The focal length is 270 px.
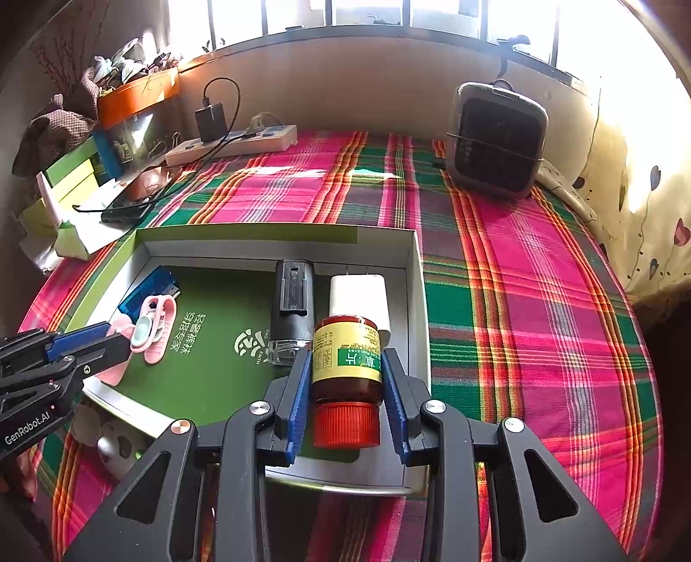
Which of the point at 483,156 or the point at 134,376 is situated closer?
the point at 134,376

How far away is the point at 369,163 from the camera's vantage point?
321 mm

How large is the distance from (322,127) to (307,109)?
0.161ft

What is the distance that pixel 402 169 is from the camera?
30.8 cm

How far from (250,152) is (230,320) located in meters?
0.321

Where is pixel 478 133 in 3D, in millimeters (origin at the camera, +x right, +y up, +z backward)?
(149, 172, -228)

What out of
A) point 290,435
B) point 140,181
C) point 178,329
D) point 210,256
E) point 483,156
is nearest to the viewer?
point 290,435

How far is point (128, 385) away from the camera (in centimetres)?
12.5

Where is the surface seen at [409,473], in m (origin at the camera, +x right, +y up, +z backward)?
(0.030, -0.084, -0.098)

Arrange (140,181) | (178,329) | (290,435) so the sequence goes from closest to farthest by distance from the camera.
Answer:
(290,435)
(178,329)
(140,181)

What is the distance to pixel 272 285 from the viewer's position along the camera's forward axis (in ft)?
0.591

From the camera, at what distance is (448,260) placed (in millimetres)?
197

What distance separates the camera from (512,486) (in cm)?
4.2

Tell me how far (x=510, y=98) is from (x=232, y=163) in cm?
37.9

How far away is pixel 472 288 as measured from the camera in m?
0.178

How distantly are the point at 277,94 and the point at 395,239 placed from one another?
469 mm

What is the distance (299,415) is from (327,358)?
0.096 feet

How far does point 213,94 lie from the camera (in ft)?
1.410

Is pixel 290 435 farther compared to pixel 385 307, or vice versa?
pixel 385 307

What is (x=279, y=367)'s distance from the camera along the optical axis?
14.1cm

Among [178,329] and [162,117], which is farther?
[162,117]

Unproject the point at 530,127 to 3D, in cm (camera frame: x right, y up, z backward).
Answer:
(20.0, 17.4, -19.1)

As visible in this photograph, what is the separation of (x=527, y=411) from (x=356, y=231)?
0.156m
